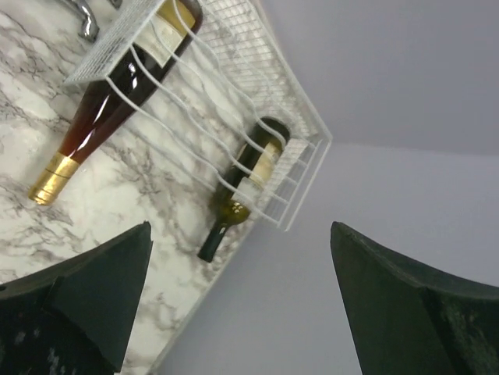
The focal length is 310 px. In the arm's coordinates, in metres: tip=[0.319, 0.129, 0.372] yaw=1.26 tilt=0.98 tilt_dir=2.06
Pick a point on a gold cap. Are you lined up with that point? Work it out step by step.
Gold cap: pixel (52, 180)
Spot straight below the gripper: (61, 169)
Error right in the picture ≈ -0.010 m
Error up in the picture ≈ -0.013 m
Picture right, in the arm's axes = (cos(yaw), sin(yaw)) = (cos(1.26), sin(1.26)) = (0.306, 0.952)
Picture up, in the arm's axes = (-sin(yaw), cos(yaw)) = (-0.952, 0.306)
Move = error right · picture right + error up · picture up = -0.010 · (0.306, 0.952) + (-0.013) · (-0.952, 0.306) = (0.009, -0.013) m
New position = tip + move = (0.319, 0.129) + (0.009, -0.013) = (0.328, 0.116) m
Distance to move = √(0.009² + (-0.013)²) = 0.016 m
Lined up (within 0.02 m)? 0.016 < 0.02, so yes
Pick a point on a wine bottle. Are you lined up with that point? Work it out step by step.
Wine bottle: pixel (103, 111)
Spot straight below the gripper: (61, 169)
Error right in the picture ≈ 0.051 m
Error up in the picture ≈ 0.066 m
Picture right, in the arm's axes = (cos(yaw), sin(yaw)) = (cos(1.26), sin(1.26)) = (0.306, 0.952)
Picture up, in the arm's axes = (-sin(yaw), cos(yaw)) = (-0.952, 0.306)
Move = error right · picture right + error up · picture up = 0.051 · (0.306, 0.952) + 0.066 · (-0.952, 0.306) = (-0.047, 0.069) m
New position = tip + move = (0.319, 0.129) + (-0.047, 0.069) = (0.272, 0.198) m
Distance to move = √((-0.047)² + 0.069²) = 0.083 m
Lined up (within 0.02 m)? 0.083 ≥ 0.02, so no
